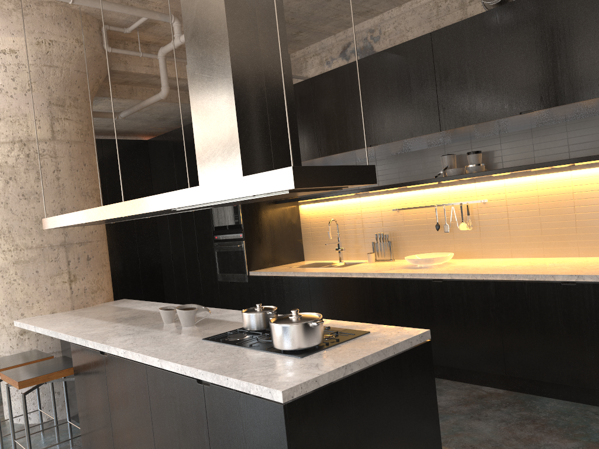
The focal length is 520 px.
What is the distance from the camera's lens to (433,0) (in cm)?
549

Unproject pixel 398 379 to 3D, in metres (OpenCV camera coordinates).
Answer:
(0.46, 0.72, 2.40)

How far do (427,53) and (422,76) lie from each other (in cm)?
20

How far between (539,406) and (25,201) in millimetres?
4528

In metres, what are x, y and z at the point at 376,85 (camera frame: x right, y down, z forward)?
(0.72, -1.31, 4.85)

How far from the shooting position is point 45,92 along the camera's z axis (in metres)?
4.67

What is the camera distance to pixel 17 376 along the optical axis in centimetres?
356

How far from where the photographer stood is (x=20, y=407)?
4.63 metres

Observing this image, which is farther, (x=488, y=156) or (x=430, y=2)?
(x=430, y=2)

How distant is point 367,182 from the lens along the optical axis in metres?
2.41

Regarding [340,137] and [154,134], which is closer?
[340,137]

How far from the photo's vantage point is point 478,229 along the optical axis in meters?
5.33

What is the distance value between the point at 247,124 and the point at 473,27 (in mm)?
2557

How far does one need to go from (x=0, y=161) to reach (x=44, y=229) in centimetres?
81

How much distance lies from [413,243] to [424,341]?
3437 millimetres

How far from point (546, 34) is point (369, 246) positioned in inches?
128

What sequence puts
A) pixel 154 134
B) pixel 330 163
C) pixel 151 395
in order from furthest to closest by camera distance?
pixel 154 134 > pixel 330 163 > pixel 151 395

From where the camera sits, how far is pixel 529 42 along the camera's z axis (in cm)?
383

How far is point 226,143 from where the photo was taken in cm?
251

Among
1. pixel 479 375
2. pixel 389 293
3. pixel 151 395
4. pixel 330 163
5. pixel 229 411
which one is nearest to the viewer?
pixel 229 411

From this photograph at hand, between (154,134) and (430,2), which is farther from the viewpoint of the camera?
(154,134)

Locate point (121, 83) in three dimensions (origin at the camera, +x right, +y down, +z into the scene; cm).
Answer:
(-205, -162, 599)

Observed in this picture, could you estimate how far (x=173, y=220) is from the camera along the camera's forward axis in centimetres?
775
